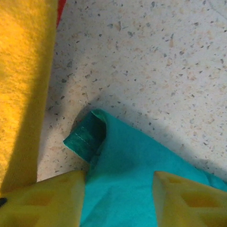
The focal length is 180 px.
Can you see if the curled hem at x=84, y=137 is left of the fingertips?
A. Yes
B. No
A
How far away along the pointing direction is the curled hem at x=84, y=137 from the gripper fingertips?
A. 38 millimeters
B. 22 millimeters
A
